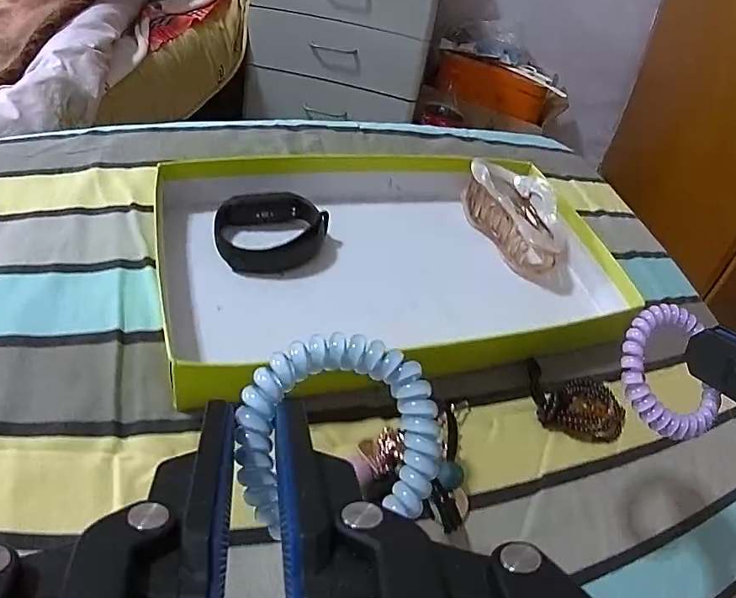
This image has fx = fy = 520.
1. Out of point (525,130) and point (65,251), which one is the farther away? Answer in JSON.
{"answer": "point (525,130)"}
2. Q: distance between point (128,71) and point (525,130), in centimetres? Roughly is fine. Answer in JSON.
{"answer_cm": 93}
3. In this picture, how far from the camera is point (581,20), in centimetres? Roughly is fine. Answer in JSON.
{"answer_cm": 121}
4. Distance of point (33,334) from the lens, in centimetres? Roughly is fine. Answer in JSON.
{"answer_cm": 21}
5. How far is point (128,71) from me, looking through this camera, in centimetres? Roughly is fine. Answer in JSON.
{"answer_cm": 69}
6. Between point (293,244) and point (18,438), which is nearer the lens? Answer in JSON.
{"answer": "point (18,438)"}
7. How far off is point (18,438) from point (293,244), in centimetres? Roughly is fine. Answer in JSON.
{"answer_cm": 17}
